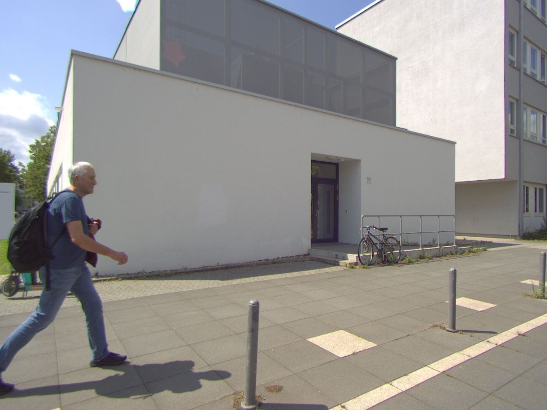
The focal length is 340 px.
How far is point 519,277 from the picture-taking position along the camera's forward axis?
23.8 feet

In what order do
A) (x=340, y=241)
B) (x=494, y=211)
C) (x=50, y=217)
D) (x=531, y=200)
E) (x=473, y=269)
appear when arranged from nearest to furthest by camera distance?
(x=50, y=217), (x=473, y=269), (x=340, y=241), (x=494, y=211), (x=531, y=200)

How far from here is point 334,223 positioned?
1243 centimetres

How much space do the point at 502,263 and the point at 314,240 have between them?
18.1 feet

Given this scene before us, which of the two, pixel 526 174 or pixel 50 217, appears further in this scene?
pixel 526 174

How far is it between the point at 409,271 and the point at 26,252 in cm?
717

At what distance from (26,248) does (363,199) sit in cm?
1043

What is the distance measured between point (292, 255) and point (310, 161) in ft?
15.2

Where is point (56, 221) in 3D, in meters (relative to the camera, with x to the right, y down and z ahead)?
(-1.70, 0.13, 2.67)

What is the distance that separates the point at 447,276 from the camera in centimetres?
704

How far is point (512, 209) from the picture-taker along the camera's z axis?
18397 mm

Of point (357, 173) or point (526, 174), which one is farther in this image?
point (526, 174)

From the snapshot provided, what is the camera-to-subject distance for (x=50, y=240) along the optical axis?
9.02 ft

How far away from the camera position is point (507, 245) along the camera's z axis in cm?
1334

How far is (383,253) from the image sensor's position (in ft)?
29.3

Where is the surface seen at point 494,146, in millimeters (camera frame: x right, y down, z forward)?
(11649, -2981, 17653)

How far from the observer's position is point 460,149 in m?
19.1

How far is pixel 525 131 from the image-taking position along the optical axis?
19.6 meters

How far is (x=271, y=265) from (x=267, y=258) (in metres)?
0.67

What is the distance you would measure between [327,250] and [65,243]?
746 centimetres

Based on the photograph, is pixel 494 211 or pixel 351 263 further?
pixel 494 211

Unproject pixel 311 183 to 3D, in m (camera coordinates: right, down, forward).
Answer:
(1.36, -0.73, 11.81)

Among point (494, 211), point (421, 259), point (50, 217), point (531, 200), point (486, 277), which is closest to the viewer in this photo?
point (50, 217)
